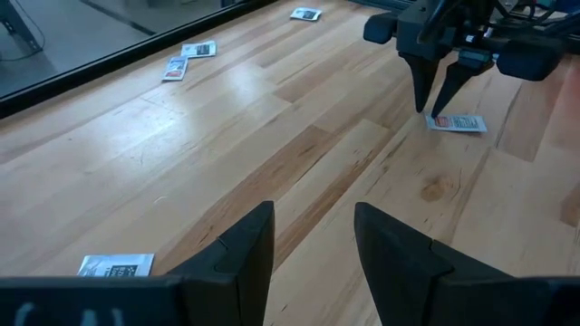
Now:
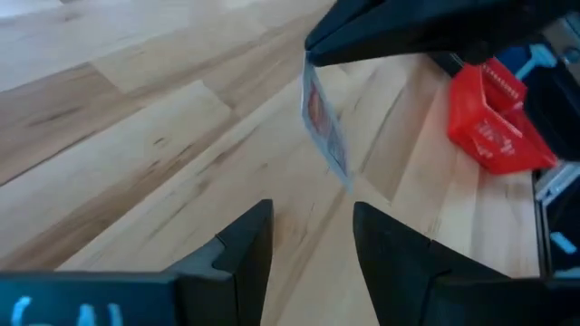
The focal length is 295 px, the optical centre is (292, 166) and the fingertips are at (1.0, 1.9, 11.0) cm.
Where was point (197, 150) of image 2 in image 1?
[376, 152]
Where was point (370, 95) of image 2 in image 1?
[488, 98]
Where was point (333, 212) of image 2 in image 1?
[479, 172]
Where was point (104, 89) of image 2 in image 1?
[322, 134]
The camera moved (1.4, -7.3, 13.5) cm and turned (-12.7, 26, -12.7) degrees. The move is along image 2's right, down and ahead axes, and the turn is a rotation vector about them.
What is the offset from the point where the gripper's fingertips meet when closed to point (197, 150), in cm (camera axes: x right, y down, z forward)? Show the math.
Same point in image 1: (376, 152)
Lens distortion: small
With the camera's turn undone = (376, 152) rotated by (12.7, -26, 12.7) degrees = (249, 89)
Shift in y = 89 − 150 = -61 px
Pixels from centre = 89 − 166 = -77 px
Depth = (focal length × move down − pixels from centre × move ahead) ÷ shift = (295 × (-7.3) − (-77) × 13.5) ÷ (-61) = (-2153.5 − (-1039.5)) ÷ (-61) = -1114 ÷ (-61) = 18.3 cm
Right of the camera = (x − centre x) × depth ÷ focal length = (197 − 292) × 18.3 ÷ 295 = -5.9 cm
Down from the camera = (y − centre y) × depth ÷ focal length = (150 − 166) × 18.3 ÷ 295 = -1.0 cm
Offset = (right, down, depth) − fingertips = (-5.9, -1.0, 18.3) − (1.0, 1.9, 11.0) = (-6.9, -2.9, 7.3) cm
Would closing now pinch that exact spot? no
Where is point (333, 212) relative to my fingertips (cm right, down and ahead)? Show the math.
Same point in image 1: (479, 172)
Lens distortion: small
With the camera's turn undone = (479, 172) rotated by (12.7, -26, 12.7) degrees = (328, 131)
Shift in y = 131 − 212 = -81 px
Pixels from centre = 131 − 166 = -35 px
Depth = (focal length × move down − pixels from centre × move ahead) ÷ shift = (295 × (-7.3) − (-35) × 13.5) ÷ (-81) = (-2153.5 − (-472.5)) ÷ (-81) = -1681 ÷ (-81) = 20.8 cm
Right of the camera = (x − centre x) × depth ÷ focal length = (333 − 292) × 20.8 ÷ 295 = 2.9 cm
Down from the camera = (y − centre y) × depth ÷ focal length = (212 − 166) × 20.8 ÷ 295 = 3.2 cm
Offset = (right, down, depth) − fingertips = (2.9, 3.2, 20.8) − (1.0, 1.9, 11.0) = (1.9, 1.3, 9.8) cm
Would closing now pinch that exact spot? no
